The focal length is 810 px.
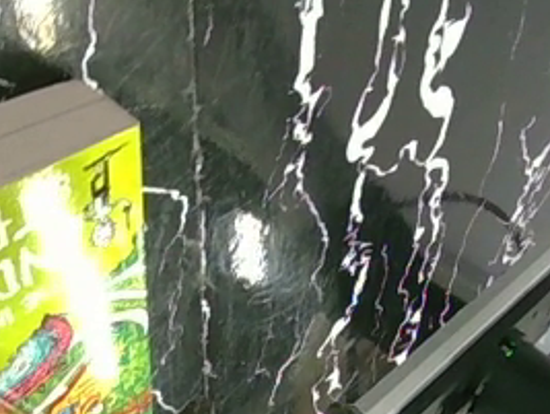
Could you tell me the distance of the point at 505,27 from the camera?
0.323 metres

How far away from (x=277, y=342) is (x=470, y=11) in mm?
142

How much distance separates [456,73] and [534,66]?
2.80 inches

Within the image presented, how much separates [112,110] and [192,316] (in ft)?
0.345

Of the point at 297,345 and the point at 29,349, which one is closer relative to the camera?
the point at 29,349

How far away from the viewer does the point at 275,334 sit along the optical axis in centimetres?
30.8

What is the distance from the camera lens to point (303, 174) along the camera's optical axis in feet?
0.877

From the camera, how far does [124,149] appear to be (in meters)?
0.167

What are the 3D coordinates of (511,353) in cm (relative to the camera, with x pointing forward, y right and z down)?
(52.1, 15.7, 9.7)

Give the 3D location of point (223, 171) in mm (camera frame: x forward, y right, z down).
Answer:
(235, -15, -10)

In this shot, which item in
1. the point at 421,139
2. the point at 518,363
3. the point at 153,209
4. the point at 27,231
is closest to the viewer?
the point at 27,231

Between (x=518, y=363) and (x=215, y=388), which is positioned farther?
(x=518, y=363)

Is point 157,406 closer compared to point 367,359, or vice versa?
point 157,406

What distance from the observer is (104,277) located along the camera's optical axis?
0.593 feet

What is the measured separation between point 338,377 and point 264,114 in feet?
0.595

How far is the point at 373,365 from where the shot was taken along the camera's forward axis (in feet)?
1.333

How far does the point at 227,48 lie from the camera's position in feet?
0.694

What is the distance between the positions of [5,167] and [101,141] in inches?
0.78

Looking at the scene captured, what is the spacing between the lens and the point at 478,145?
364mm

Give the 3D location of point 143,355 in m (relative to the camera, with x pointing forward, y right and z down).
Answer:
(0.207, -0.034, 0.039)

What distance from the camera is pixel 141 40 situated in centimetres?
18.9

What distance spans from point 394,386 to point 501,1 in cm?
21.5

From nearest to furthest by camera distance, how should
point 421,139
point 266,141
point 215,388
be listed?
point 266,141
point 215,388
point 421,139
